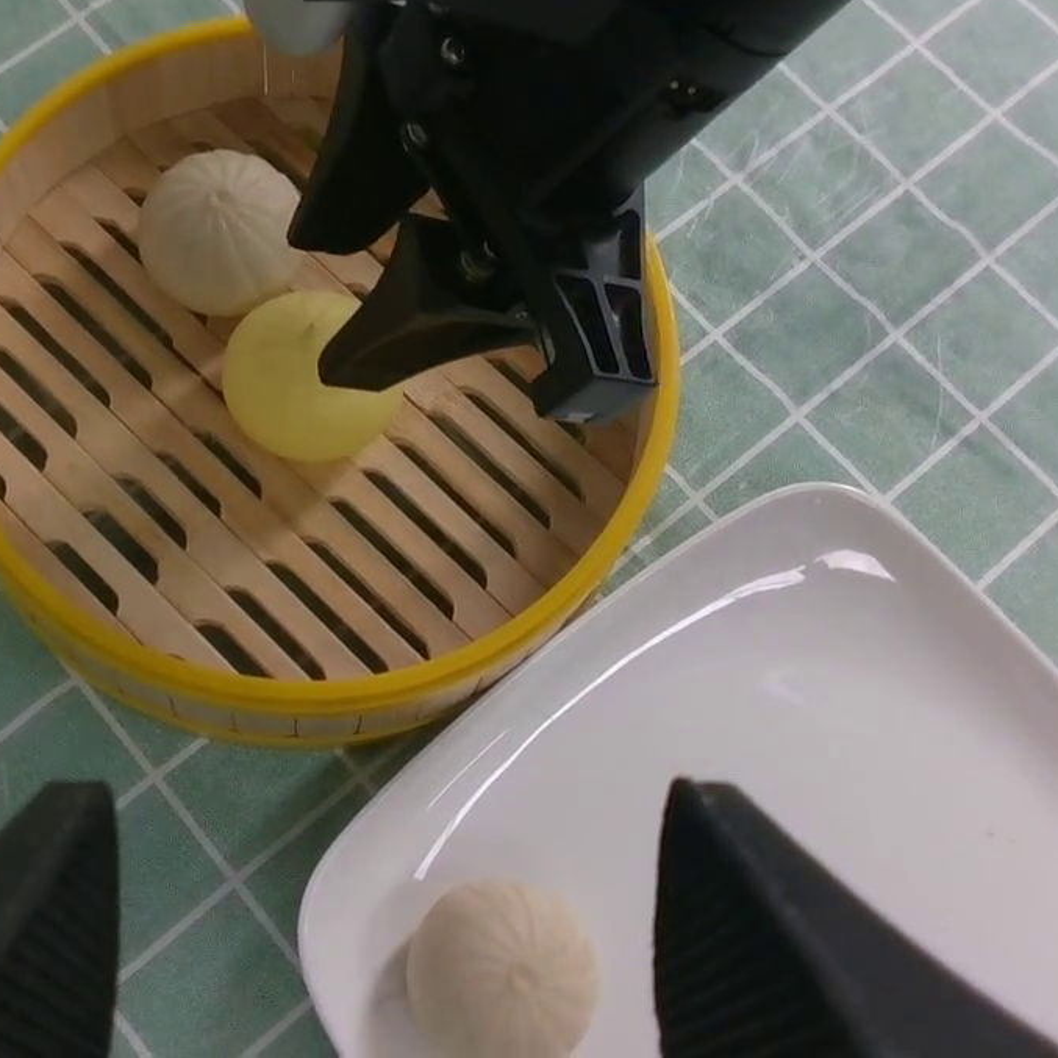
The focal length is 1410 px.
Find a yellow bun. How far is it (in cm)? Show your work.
Location: (310, 422)
Edges: (267, 304), (343, 456)
Size in pixels = √((343 − 267)² + (456 − 304)²) = 170 px
Actual size ≈ 4.9 cm
Depth = focal length × actual size / size in pixels = 1410 × 4.9 / 170 = 40.6 cm
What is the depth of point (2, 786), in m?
0.415
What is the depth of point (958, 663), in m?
0.443
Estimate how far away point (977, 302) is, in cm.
49.9
